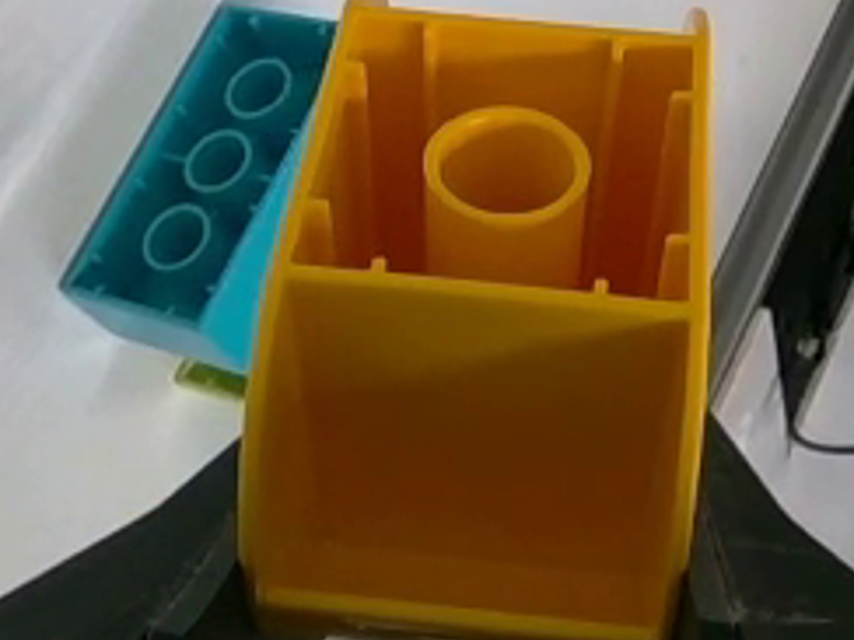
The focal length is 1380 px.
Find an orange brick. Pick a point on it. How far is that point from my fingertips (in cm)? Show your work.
Where the fingertips would meet: at (455, 439), depth ≈ 14.9 cm
Orange brick: at (484, 358), depth ≈ 10.3 cm
Forward = object depth − fingertip depth = 10.3 − 14.9 = -4.6 cm
Right of the fingertips ≈ 0.4 cm
Down from the fingertips ≈ -1.1 cm
Distance = √(forward² + right² + down²) = √((-4.6)² + 0.4² + (-1.1)²) = 4.7 cm
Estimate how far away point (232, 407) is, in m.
0.289
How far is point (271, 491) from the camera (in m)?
0.102
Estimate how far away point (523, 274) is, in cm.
11.2
